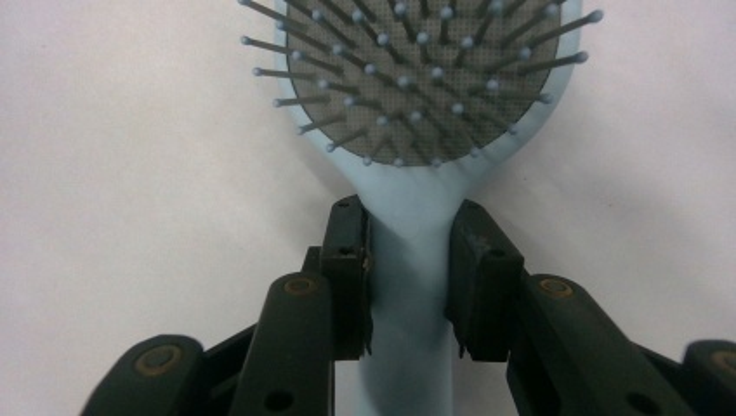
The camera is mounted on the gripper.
lens-to-pale blue hairbrush at (408, 104) distance = 7.7 cm.
nearer item, the point at (188, 319) vs the point at (457, 78) = The point at (457, 78).
distant one of the point at (630, 132), the point at (408, 19) = The point at (630, 132).
the point at (573, 295) observed depth = 6.7 cm.
lens-to-point at (417, 312) distance = 8.7 cm.
